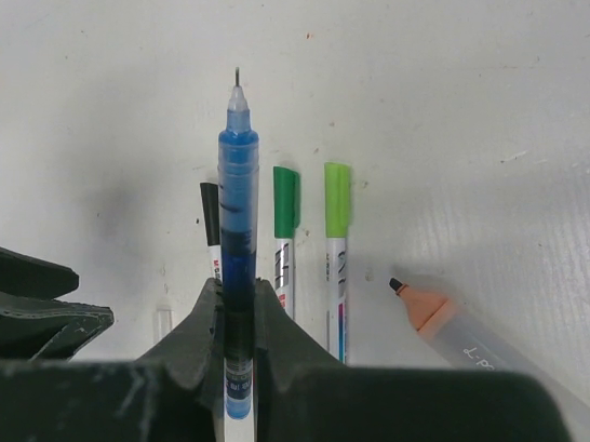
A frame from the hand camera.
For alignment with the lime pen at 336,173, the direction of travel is right.
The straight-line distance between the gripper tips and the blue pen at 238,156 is 7 cm.
